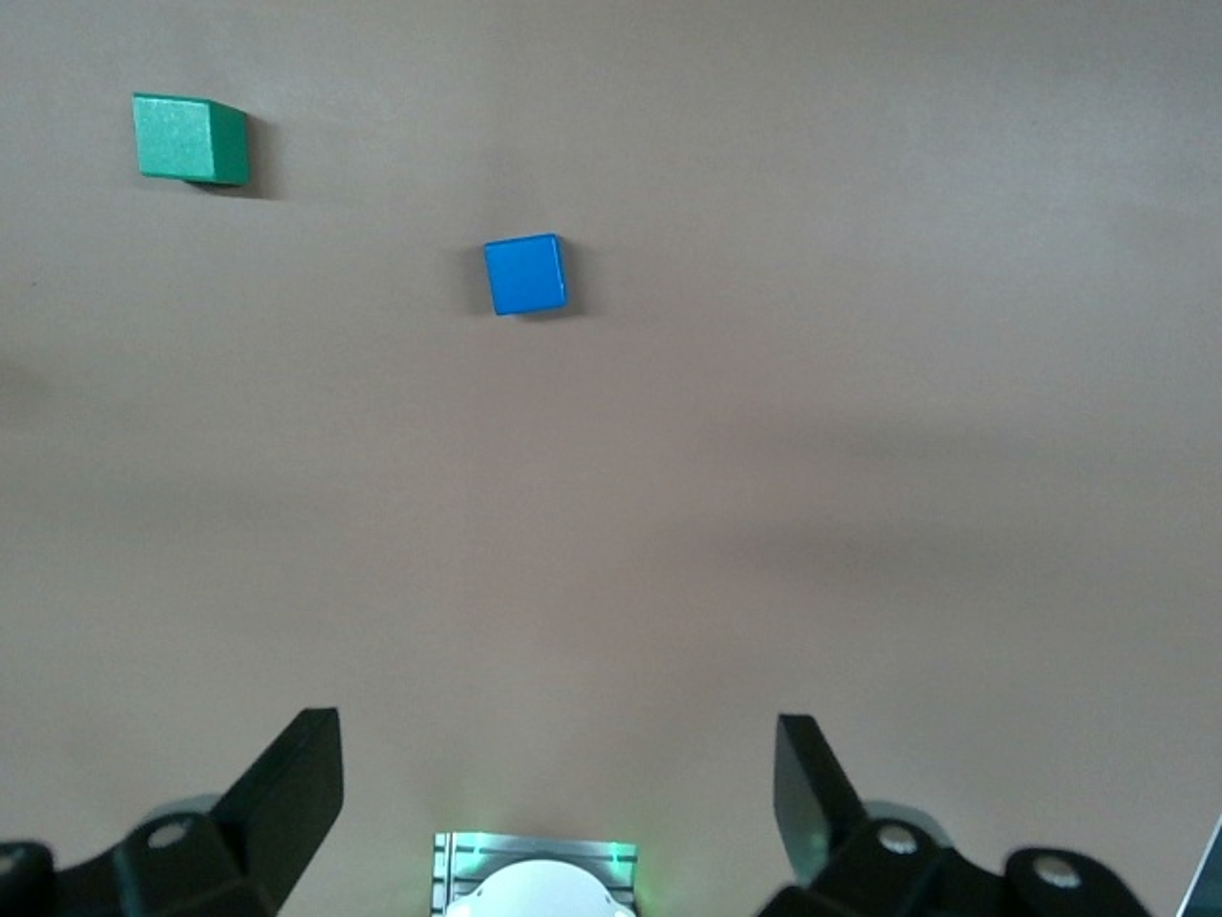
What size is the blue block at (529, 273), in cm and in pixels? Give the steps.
True size ~ 5.0 cm
Endpoints: (490, 280), (562, 269)
Apparent size = sqrt((562 - 490)**2 + (280 - 269)**2) = 73 px
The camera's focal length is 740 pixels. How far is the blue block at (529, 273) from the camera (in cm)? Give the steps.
Depth = focal length * true size / apparent size = 740 * 5.0 / 73 = 50.7 cm
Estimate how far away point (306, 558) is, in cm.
61.3
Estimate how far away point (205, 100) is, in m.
0.47
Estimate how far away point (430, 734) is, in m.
0.67
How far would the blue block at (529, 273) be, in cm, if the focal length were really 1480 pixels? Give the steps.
Depth = focal length * true size / apparent size = 1480 * 5.0 / 73 = 101.4 cm
